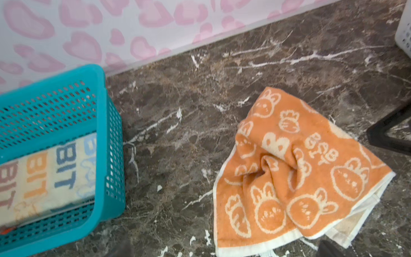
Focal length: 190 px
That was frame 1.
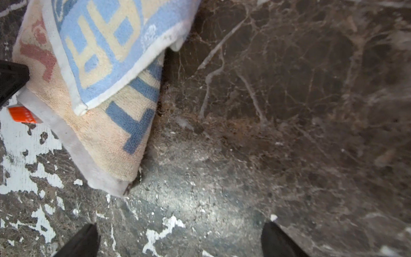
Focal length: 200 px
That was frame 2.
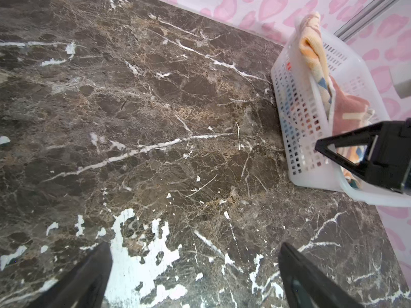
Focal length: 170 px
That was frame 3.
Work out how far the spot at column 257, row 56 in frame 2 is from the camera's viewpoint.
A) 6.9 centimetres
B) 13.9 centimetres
B)
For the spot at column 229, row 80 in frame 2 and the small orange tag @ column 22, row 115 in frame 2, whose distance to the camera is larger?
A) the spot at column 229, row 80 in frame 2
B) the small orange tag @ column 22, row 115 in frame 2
B)
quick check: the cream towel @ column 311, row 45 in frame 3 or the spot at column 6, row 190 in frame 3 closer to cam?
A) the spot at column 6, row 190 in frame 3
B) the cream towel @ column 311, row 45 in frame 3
A)
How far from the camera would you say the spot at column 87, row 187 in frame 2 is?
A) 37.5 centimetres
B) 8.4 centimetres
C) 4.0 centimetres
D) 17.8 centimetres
D)
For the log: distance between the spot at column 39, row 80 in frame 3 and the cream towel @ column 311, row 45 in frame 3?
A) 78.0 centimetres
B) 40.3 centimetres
B)
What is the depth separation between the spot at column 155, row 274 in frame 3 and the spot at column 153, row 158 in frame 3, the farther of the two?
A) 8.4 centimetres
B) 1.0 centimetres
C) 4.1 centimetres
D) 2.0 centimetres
C)
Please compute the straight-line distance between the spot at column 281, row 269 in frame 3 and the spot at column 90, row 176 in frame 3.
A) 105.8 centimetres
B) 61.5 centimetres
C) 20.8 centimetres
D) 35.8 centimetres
C)
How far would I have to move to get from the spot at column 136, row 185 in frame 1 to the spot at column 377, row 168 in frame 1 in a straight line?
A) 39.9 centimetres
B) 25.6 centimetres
A)
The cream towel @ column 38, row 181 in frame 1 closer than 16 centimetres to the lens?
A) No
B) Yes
A)
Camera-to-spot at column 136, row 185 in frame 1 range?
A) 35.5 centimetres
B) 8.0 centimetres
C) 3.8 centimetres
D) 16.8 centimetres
A)
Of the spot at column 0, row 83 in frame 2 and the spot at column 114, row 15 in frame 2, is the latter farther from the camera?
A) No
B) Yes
A)
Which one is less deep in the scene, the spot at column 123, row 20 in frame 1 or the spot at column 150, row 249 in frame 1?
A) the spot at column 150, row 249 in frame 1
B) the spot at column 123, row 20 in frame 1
A)
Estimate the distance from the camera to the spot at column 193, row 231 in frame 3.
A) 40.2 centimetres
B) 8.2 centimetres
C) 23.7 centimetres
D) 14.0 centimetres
C)
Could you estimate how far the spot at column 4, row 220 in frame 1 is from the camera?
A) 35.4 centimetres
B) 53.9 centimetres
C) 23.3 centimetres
A)
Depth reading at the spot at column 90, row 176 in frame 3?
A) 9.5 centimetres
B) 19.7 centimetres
B)
